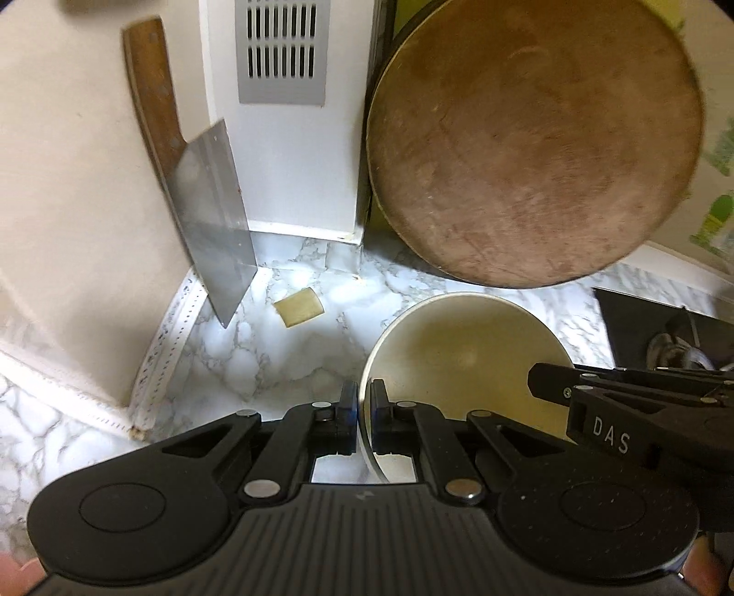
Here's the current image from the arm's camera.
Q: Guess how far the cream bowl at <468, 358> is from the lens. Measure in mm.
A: 195 mm
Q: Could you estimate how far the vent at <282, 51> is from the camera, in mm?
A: 221 mm
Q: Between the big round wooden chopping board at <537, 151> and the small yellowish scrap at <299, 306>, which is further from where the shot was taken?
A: the small yellowish scrap
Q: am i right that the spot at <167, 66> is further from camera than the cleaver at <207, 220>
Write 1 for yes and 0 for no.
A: 0
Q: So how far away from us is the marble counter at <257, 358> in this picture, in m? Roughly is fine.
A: 0.33 m
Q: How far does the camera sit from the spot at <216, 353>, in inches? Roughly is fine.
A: 13 in
